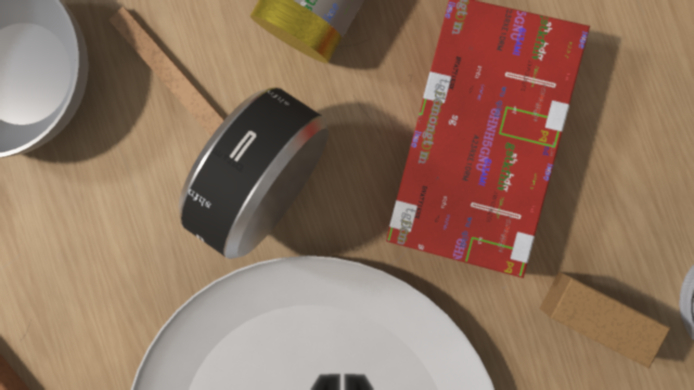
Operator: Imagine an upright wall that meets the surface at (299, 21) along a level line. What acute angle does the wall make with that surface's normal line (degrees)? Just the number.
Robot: 17
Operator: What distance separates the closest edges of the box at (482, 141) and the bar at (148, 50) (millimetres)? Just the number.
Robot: 92
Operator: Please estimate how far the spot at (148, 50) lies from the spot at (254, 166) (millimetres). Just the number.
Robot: 134
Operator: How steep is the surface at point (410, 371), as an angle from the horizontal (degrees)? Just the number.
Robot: 0
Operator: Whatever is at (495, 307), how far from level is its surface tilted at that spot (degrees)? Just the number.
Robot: 0
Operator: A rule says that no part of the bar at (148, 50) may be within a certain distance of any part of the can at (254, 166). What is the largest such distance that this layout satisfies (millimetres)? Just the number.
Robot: 7
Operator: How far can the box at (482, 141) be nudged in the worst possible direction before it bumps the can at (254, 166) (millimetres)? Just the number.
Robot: 43
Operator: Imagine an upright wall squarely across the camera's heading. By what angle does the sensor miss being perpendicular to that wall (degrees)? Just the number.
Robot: 6
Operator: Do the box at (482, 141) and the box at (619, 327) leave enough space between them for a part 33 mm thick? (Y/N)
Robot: N.
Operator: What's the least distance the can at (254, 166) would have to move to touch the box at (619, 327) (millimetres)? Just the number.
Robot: 141
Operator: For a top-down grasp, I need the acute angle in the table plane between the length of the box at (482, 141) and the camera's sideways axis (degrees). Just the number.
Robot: 75
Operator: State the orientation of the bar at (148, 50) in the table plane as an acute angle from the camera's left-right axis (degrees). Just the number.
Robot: 48
